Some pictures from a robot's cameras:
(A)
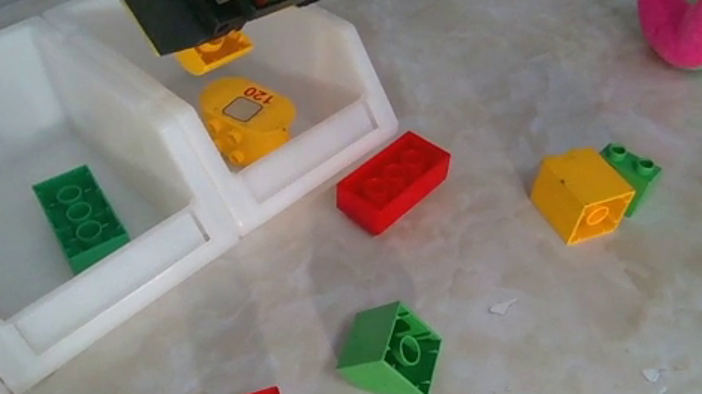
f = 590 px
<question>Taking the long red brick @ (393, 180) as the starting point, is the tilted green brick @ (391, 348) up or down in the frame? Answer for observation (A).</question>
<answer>down</answer>
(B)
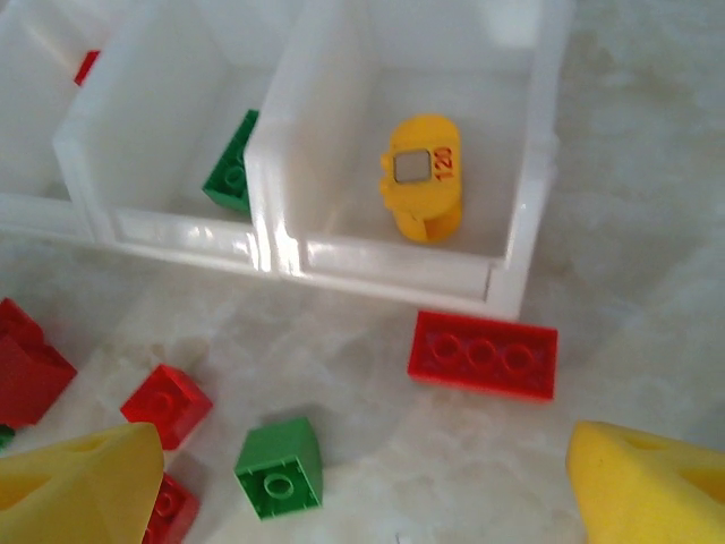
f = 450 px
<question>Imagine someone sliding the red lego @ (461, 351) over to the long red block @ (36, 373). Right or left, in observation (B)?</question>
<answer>left</answer>
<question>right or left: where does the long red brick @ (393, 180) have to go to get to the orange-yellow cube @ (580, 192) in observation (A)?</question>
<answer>right</answer>
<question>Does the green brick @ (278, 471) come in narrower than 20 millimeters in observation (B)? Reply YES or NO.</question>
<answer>NO</answer>
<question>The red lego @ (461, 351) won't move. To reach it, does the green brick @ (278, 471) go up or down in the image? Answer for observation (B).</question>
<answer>up</answer>
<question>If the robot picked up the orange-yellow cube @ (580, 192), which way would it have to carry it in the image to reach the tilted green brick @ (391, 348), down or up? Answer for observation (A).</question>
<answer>down</answer>
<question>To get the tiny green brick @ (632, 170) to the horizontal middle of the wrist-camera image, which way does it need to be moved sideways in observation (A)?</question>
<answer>left</answer>
